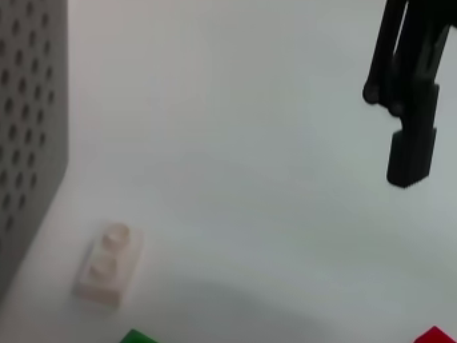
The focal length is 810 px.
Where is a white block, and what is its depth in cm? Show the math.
Position in the image: (109, 264)
Edges: (95, 300), (126, 225)
Size in pixels = sqrt((126 - 95)**2 + (300 - 225)**2) = 81 px
Real size ~ 3.1 cm
Depth = focal length * real size / size in pixels = 810 * 3.1 / 81 = 31.0 cm
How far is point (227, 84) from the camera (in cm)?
38.4
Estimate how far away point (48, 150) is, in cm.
28.2
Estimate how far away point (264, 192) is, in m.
0.34
